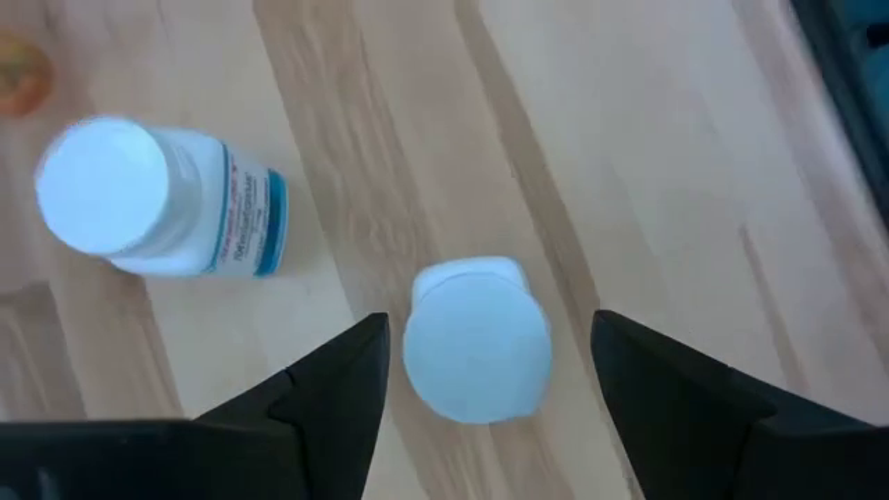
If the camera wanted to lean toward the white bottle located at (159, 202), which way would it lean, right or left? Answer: Left.
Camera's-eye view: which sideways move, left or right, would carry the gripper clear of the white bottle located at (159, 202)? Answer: Right.
